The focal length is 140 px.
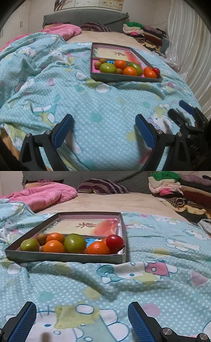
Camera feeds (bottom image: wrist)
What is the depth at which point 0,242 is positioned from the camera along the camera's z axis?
0.317 metres

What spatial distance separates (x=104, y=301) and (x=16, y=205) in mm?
625

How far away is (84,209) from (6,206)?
0.392m

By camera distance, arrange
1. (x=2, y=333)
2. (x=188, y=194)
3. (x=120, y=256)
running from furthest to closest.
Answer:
(x=188, y=194) → (x=120, y=256) → (x=2, y=333)

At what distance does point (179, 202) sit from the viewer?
1.334 meters

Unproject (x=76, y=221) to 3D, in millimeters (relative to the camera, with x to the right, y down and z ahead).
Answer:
(-92, -114, 427)

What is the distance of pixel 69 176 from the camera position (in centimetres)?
186.1

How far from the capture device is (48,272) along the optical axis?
20.6cm

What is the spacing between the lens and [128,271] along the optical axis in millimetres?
197

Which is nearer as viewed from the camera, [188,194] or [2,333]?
[2,333]

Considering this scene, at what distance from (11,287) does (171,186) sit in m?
1.777

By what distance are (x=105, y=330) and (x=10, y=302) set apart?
0.129 meters

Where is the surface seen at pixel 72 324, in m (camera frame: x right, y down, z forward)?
(-0.035, 0.077, 0.138)

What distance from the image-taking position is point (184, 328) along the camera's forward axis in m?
0.121

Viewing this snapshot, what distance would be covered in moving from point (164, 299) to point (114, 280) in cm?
7.2

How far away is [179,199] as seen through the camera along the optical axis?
1.332m

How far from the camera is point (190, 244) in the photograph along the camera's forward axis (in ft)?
1.027

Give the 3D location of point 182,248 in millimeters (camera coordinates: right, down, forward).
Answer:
(163, -19, 257)

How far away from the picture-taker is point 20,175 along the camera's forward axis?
196.8 centimetres

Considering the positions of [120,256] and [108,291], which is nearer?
[108,291]

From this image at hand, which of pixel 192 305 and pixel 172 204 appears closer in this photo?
pixel 192 305

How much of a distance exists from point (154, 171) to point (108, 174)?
0.743 m

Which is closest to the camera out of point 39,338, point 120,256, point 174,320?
point 39,338
